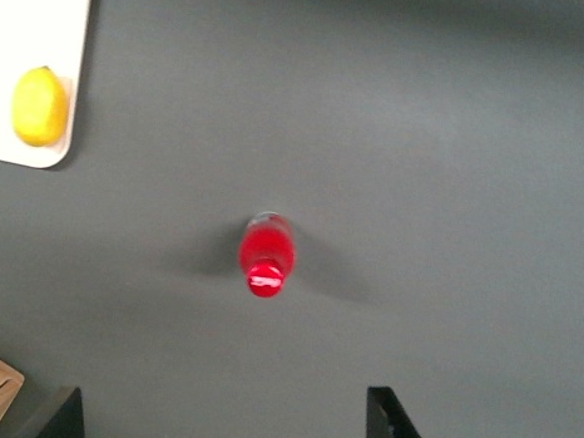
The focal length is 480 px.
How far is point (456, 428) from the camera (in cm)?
59.0
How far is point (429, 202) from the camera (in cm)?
54.2
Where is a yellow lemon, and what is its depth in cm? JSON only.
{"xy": [39, 116], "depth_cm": 49.4}
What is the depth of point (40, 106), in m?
0.492
